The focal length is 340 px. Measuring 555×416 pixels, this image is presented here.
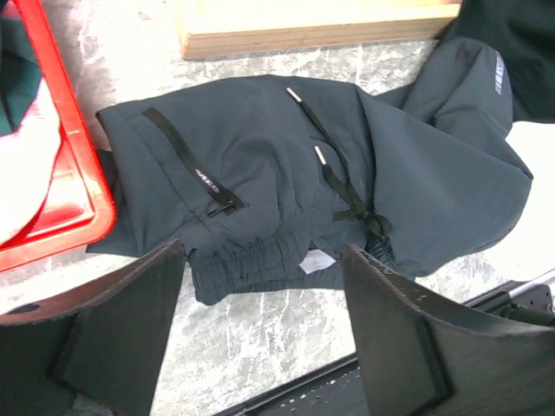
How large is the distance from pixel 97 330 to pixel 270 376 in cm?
32.1

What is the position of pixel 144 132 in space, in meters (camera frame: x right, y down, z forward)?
(-0.114, -0.067, 0.292)

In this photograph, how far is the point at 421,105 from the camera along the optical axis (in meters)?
0.38

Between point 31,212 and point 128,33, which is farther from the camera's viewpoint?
point 128,33

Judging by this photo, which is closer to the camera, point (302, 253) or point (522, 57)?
point (302, 253)

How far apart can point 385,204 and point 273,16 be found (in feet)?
0.69

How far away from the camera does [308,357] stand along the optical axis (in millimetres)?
376

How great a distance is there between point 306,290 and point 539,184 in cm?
34.8

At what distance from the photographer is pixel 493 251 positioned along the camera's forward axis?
37.2 centimetres

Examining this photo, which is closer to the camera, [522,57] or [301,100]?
[301,100]

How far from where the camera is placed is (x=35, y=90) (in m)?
0.28

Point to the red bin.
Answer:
[78, 182]

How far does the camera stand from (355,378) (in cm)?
39.5

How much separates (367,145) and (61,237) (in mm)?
282

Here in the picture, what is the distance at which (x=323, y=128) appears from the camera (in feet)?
1.16

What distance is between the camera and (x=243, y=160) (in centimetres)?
30.7

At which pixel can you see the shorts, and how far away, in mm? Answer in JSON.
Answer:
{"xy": [286, 173], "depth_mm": 287}

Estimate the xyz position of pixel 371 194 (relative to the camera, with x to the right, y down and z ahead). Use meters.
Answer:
(0.099, -0.016, 0.354)

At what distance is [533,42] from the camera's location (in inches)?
16.34
